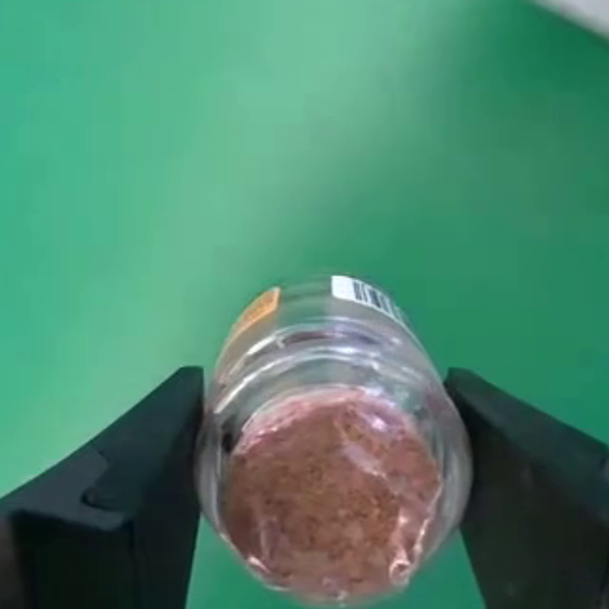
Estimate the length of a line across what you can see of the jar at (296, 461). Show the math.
Actual span: about 3.8 cm
Edge pixels: (206, 513), (441, 379)
Span in the image = sqrt((441 - 206)^2 + (513 - 379)^2) = 271 px
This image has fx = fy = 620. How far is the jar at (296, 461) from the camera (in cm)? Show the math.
Depth = focal length * actual span / span in the image = 620 * 3.8 / 271 = 8.7 cm
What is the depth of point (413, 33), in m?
0.186
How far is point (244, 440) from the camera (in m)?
0.083
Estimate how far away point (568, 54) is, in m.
0.182
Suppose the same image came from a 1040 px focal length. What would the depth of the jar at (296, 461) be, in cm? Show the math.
Depth = focal length * actual span / span in the image = 1040 * 3.8 / 271 = 14.6 cm
